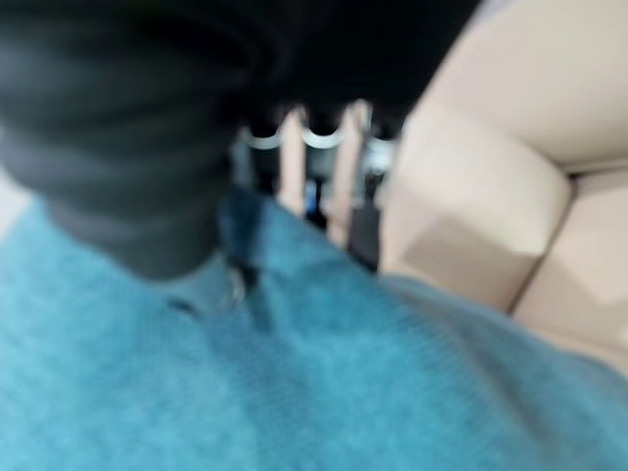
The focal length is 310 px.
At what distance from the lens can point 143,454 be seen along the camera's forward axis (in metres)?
0.062

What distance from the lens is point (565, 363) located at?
4.02 inches

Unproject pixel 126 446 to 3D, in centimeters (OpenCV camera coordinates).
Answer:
(-3.5, 3.9, 6.2)

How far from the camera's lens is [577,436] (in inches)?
3.29

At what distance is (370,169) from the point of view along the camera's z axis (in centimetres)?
10.6

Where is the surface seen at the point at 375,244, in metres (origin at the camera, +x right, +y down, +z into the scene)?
(0.032, -0.002, 0.130)

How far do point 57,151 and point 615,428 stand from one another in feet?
0.497

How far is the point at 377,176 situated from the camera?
111mm

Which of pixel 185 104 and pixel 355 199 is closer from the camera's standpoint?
pixel 185 104

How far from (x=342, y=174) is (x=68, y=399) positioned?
9.7cm

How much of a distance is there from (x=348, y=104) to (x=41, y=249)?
82mm

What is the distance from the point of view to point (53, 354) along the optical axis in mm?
68

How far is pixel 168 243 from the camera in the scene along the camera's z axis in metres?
0.063

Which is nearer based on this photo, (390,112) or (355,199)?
(390,112)

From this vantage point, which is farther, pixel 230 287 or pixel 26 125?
pixel 230 287

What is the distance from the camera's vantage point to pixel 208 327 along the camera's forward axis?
75 mm

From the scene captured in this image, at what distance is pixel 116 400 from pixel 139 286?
2.5 centimetres
